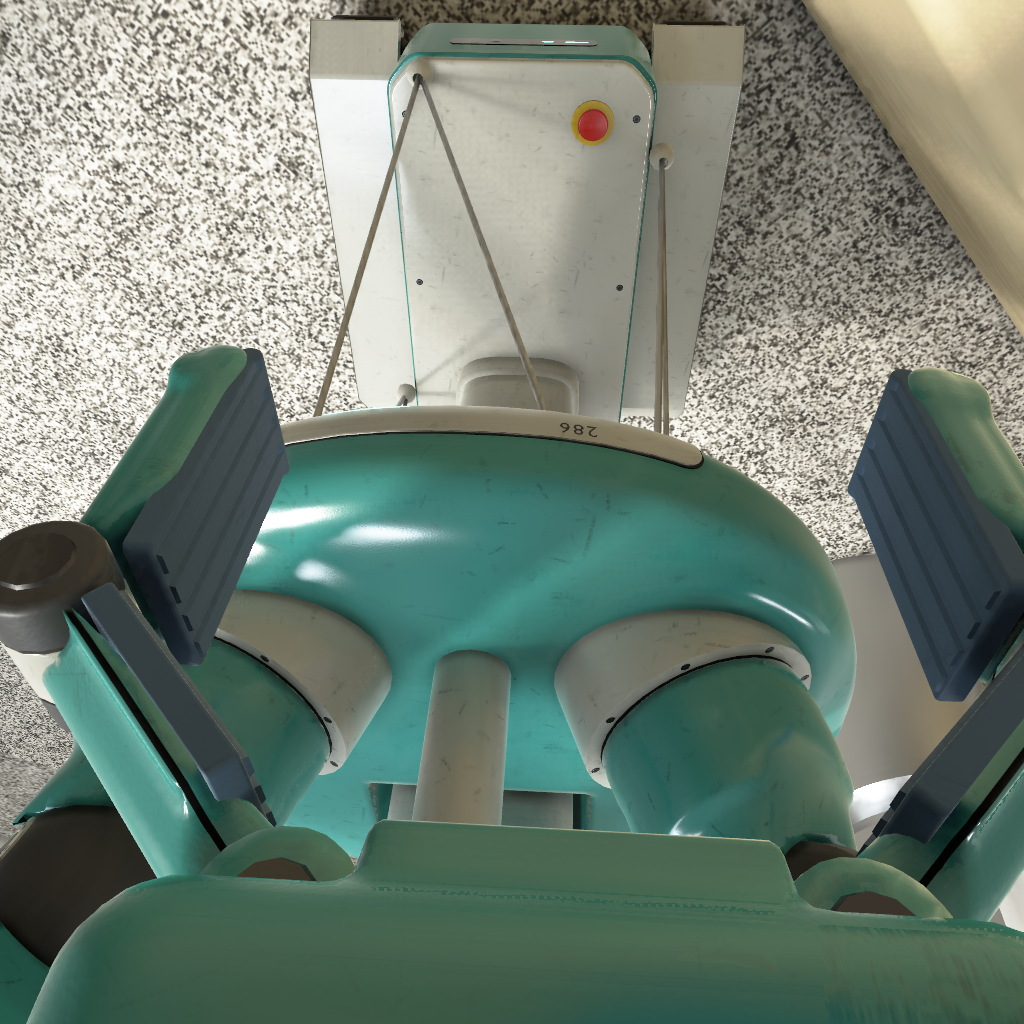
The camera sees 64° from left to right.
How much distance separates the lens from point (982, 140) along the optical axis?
0.34 m

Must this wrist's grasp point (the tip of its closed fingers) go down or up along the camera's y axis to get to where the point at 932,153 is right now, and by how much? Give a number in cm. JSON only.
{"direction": "up", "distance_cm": 25.9}

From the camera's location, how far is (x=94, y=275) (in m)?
1.32

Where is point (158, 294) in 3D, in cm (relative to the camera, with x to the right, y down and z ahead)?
(-57.7, -35.5, 133.9)

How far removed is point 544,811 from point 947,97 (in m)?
0.55

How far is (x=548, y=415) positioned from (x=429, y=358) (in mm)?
680

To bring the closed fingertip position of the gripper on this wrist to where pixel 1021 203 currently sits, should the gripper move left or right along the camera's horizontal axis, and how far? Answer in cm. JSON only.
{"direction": "right", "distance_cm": 21.0}

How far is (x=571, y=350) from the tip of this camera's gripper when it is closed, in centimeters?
100.4

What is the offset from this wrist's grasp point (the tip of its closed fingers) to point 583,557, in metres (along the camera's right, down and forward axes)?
(0.032, 0.042, 0.336)

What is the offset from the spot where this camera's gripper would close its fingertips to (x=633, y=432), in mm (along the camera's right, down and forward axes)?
(63, -32, 354)

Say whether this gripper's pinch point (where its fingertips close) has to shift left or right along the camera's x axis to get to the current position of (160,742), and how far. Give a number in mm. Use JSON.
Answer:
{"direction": "left", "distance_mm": 43}

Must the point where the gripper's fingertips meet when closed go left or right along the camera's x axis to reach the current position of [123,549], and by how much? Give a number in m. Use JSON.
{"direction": "left", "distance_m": 0.055}

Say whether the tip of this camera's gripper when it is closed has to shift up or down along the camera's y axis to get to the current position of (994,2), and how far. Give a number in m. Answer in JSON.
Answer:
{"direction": "up", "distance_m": 0.164}

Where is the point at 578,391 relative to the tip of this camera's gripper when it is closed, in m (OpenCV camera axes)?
(0.082, -0.151, 0.996)

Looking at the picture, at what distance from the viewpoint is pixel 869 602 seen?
1.57 meters

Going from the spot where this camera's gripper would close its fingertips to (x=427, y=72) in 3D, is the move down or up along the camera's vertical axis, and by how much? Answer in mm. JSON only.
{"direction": "up", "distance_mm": 454}

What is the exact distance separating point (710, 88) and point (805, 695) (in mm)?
753

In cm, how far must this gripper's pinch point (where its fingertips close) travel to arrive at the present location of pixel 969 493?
5.9

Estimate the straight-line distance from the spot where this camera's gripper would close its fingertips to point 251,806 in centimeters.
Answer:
7.8

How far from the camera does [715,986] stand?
0.05 metres
